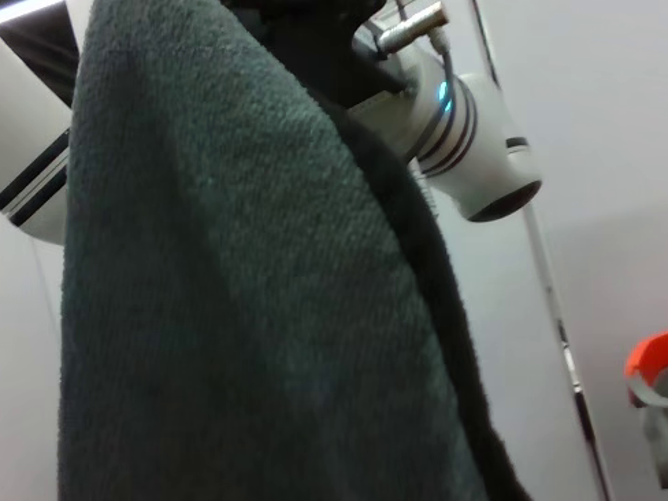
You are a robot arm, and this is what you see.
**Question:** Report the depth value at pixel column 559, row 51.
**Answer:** 72.0 cm

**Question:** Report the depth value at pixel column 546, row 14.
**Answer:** 72.1 cm

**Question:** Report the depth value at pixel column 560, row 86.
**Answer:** 72.1 cm

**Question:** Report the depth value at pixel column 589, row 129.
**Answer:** 71.7 cm

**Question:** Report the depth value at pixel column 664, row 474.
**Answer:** 48.0 cm

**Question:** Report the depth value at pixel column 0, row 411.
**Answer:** 103.8 cm

